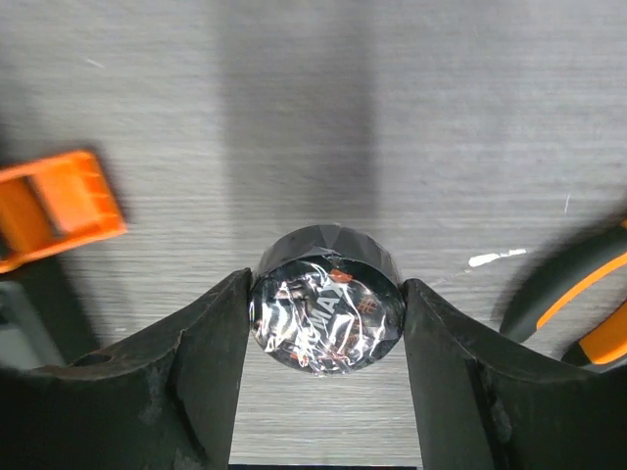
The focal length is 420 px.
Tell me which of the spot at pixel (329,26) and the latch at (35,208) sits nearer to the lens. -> the spot at pixel (329,26)
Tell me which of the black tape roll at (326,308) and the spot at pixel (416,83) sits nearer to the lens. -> the black tape roll at (326,308)
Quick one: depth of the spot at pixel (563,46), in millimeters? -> about 147 mm
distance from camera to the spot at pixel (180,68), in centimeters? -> about 16.0 cm
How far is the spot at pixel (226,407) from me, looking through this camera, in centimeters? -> about 11.4 cm
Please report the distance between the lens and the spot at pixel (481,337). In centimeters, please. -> about 8.8 cm
